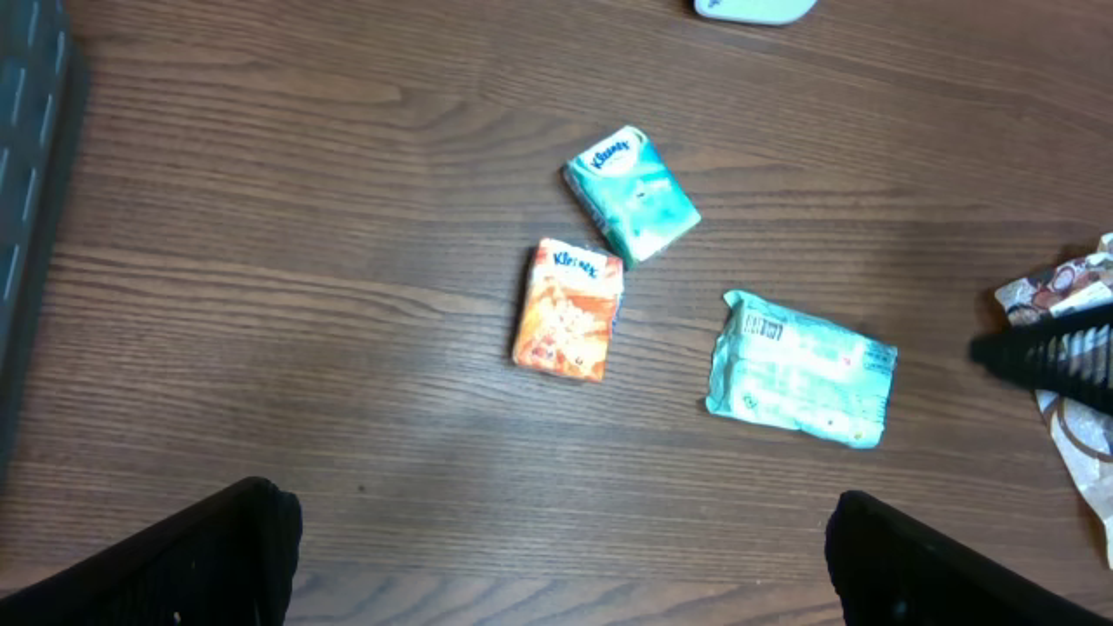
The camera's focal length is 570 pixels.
grip width for the orange packet	5.2 cm
